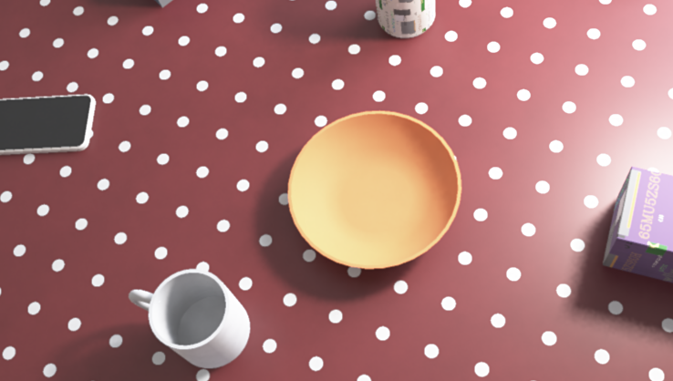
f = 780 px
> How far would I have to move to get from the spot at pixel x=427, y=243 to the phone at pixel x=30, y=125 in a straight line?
Roughly 18.8 inches
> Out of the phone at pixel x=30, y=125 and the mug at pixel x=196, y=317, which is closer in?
The mug
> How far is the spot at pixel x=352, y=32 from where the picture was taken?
Roughly 35.8 inches
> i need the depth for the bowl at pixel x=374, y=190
Roughly 32.2 inches
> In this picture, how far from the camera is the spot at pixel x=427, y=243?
Roughly 29.8 inches
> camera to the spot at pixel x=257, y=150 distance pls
Roughly 33.8 inches
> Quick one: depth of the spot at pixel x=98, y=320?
Roughly 31.5 inches
